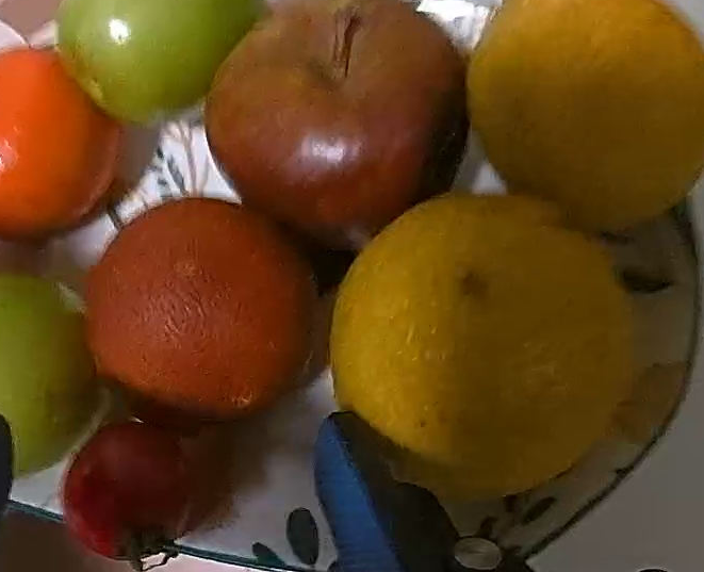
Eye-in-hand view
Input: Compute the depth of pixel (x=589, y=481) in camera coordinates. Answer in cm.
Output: 12.9 cm
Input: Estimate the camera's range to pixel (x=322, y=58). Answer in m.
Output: 0.135 m
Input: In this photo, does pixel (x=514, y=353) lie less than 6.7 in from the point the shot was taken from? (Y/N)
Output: Y
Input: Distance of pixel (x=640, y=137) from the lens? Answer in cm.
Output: 11.3 cm
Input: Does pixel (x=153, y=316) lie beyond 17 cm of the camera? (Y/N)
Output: N
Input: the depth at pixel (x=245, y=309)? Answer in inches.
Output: 5.1 in
